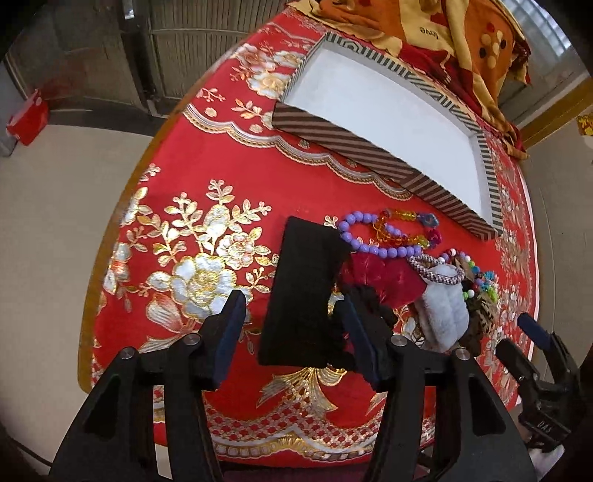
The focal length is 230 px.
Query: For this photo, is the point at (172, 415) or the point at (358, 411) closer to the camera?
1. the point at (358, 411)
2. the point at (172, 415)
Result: 2. the point at (172, 415)
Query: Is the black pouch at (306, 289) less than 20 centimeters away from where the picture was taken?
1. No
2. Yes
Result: 2. Yes
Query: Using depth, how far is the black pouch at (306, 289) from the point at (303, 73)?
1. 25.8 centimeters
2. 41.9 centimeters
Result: 1. 25.8 centimeters
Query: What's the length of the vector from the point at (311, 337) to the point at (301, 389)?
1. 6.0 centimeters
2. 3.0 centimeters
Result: 1. 6.0 centimeters
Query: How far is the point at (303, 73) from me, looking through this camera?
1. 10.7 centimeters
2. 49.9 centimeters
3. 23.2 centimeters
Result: 3. 23.2 centimeters
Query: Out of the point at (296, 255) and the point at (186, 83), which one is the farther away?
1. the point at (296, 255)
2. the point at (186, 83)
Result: 2. the point at (186, 83)
